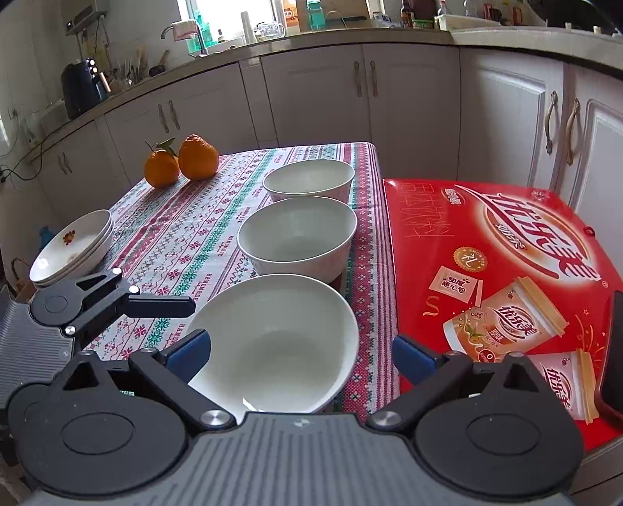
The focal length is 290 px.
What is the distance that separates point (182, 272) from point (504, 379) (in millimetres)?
325

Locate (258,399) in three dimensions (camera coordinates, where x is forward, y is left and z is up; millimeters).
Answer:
(162, 26, -80)

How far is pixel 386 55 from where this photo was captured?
81.6cm

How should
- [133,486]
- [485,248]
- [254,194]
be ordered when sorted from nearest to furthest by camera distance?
1. [133,486]
2. [485,248]
3. [254,194]

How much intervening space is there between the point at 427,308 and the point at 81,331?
274 mm

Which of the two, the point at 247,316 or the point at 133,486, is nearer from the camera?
the point at 133,486

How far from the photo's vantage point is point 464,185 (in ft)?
1.29

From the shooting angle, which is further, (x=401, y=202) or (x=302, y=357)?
(x=401, y=202)

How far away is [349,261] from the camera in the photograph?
0.946 feet

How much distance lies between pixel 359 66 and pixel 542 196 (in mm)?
829

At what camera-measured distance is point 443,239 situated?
30.8 centimetres

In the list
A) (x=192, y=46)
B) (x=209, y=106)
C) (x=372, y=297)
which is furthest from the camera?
(x=192, y=46)

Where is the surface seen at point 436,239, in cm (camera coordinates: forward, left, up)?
(31.1, -15.7, 3.2)

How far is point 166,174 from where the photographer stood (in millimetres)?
535

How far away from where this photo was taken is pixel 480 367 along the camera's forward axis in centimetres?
7.6

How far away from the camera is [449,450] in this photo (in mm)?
42

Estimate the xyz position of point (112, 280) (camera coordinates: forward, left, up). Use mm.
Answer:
(187, 143, -10)

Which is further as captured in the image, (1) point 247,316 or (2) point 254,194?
(2) point 254,194

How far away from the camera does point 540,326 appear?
0.654ft

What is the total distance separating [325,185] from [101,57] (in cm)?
199.3

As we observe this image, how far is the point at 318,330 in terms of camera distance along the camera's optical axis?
0.18m

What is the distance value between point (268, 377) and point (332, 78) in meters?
1.08

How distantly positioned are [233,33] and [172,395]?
1.79 metres
